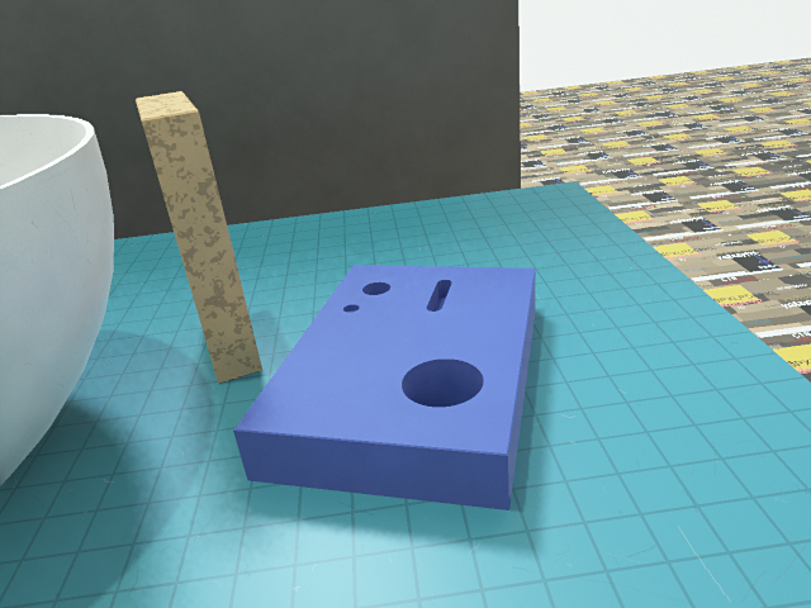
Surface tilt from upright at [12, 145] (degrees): 2
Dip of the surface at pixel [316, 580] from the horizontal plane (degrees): 0
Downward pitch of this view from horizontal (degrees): 28
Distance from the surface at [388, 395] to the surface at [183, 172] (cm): 13.4
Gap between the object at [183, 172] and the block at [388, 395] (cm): 3.0
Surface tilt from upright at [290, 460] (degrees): 0
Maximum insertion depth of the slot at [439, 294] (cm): 1.1
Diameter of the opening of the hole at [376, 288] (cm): 1.6
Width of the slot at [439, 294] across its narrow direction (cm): 0.8
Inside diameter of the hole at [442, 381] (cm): 3.5
